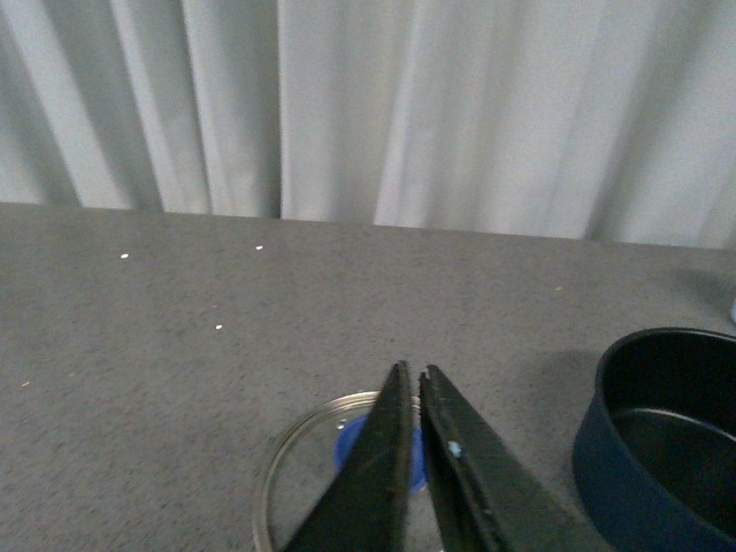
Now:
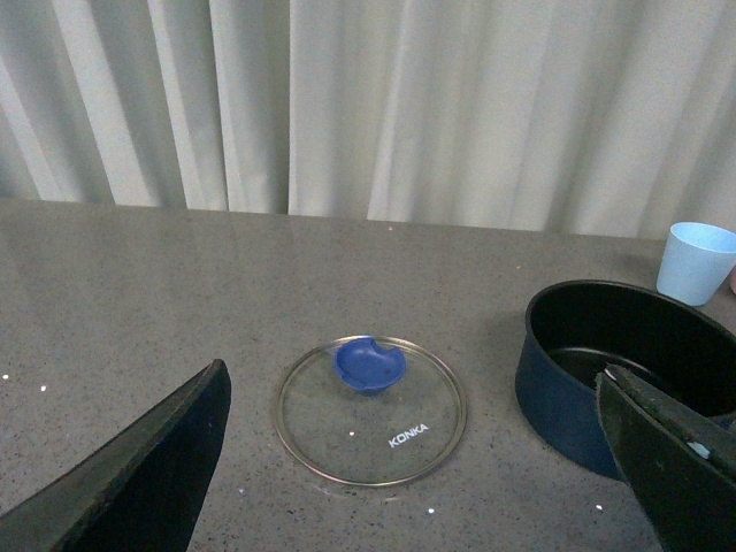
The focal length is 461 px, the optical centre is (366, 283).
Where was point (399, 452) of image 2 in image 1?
out of view
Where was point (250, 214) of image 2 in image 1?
[236, 218]
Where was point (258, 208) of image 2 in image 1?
[246, 211]
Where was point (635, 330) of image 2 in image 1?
[730, 392]
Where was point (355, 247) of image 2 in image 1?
[361, 262]
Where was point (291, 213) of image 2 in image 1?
[285, 217]
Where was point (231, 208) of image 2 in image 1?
[215, 211]
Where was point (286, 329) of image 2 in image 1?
[275, 379]
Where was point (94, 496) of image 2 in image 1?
on the gripper
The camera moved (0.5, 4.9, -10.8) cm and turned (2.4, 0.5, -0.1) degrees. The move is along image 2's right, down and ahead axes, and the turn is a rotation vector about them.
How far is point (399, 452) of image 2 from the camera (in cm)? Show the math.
Same point in image 1: out of view, so can't triangulate
Depth ≈ 36.7 cm
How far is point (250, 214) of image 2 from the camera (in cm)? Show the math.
Same point in image 1: (236, 218)
Lens distortion: small
Without the rotation = (236, 218) rotated by (-2.4, -0.5, 0.1) degrees = (232, 237)
Shift in y = 237 - 214 = 23 px
Pixels from centre = 237 - 283 = -46 px
Depth = (focal length × move down - pixels from centre × move ahead) / shift = (461 × 4.9 - (-46) × (-10.8)) / 23 = (2258.9 - 496.8) / 23 = 1762.1 / 23 = 76.6 cm
